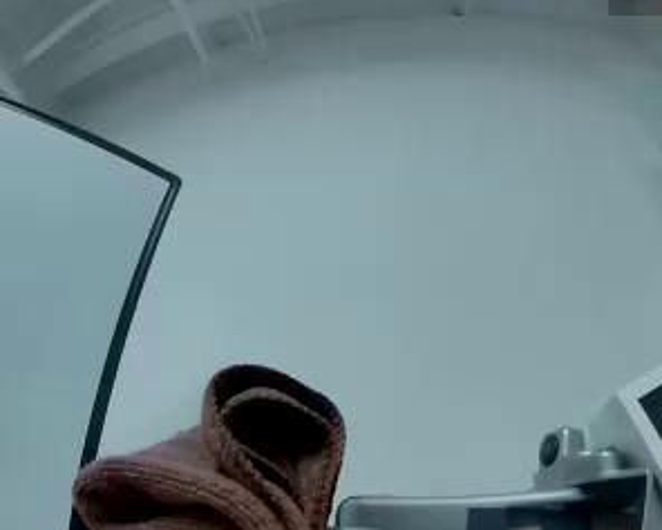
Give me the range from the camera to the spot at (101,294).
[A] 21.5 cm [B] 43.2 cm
B
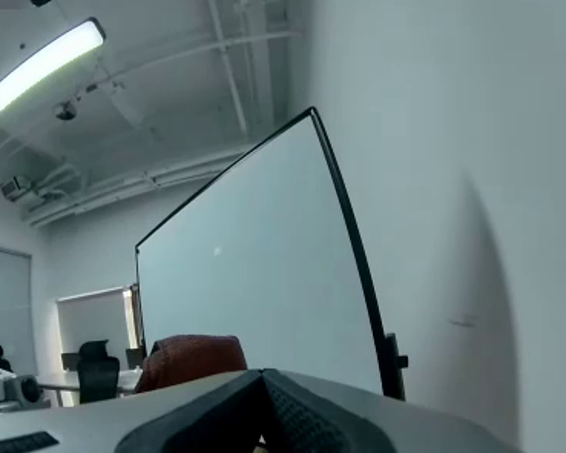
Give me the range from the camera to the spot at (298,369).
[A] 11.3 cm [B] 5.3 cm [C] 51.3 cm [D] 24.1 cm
C
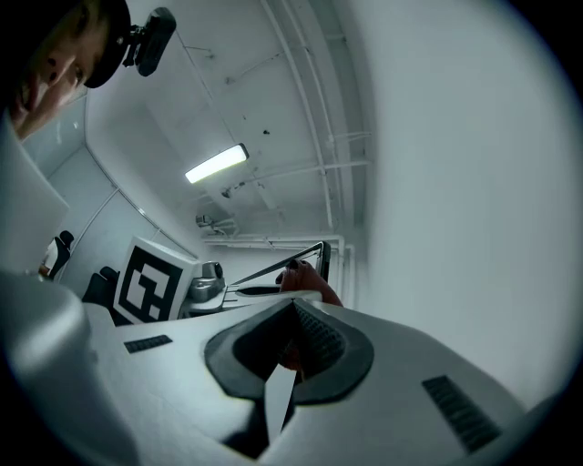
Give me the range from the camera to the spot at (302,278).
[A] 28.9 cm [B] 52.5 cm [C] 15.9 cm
C
